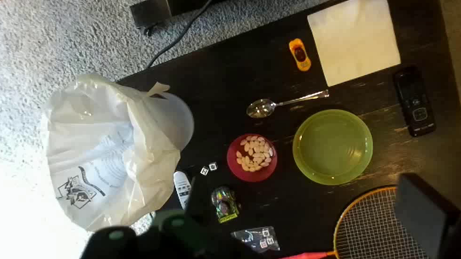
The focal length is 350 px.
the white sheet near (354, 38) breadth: 17 cm
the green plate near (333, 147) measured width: 19 cm
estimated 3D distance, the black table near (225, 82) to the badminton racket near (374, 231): 51 cm
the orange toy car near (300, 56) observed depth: 79 cm
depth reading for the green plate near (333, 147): 83 cm
